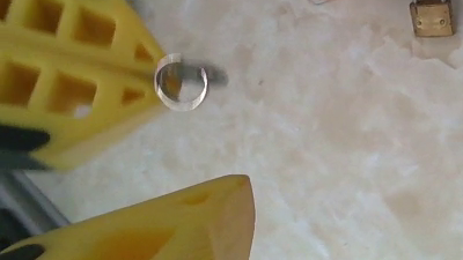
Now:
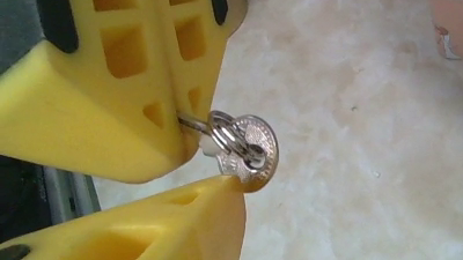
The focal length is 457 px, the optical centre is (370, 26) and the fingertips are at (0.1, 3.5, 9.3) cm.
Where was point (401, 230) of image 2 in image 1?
[330, 165]
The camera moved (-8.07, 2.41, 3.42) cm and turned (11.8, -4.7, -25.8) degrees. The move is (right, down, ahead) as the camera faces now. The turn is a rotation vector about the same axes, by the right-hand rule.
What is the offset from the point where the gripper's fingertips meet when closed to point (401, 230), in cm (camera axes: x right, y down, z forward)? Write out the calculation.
Match in image 1: (330, 165)
Lens distortion: small
Without the rotation = (330, 165) rotated by (-11.8, 4.7, 25.8) degrees = (282, 245)
Shift in x = 282 - 401 = -119 px
Pixels from centre = 282 - 370 = -88 px
Depth = (focal length × move right - pixels from centre × move ahead) / shift = (457 × (-8.07) - (-88) × 3.42) / (-119) = (-3687.99 - (-300.96)) / (-119) = -3387.03 / (-119) = 28.5 cm
Right of the camera = (x - centre x) × depth / focal length = (401 - 370) × 28.5 / 457 = 1.9 cm
Down from the camera = (y - centre y) × depth / focal length = (230 - 26) × 28.5 / 457 = 12.7 cm
From the fingertips = (right, down, depth) - fingertips = (1.9, 12.7, 28.5) - (0.1, 3.5, 9.3) = (1.8, 9.2, 19.2) cm
Between the fingers? no
